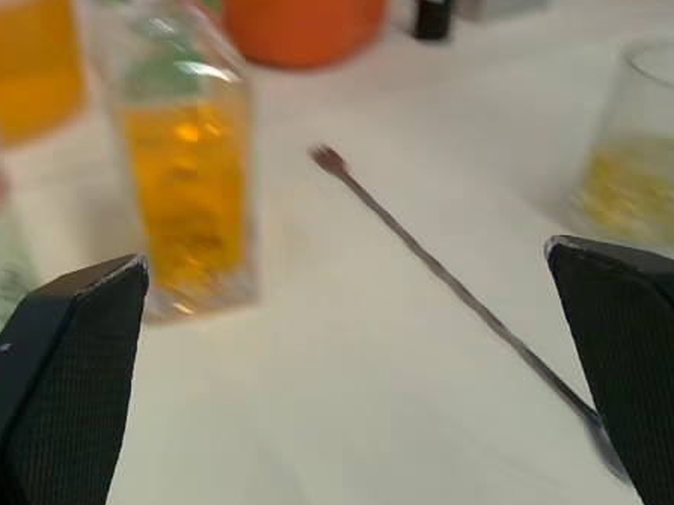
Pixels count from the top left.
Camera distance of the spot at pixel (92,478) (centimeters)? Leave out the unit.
7.4
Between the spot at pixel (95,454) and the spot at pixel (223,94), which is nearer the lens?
spot at pixel (95,454)
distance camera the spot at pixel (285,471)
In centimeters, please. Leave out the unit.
21.3
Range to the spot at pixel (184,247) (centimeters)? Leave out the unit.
24.0
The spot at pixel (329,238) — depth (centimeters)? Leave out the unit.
31.9
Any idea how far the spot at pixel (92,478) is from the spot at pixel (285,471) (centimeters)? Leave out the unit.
14.7
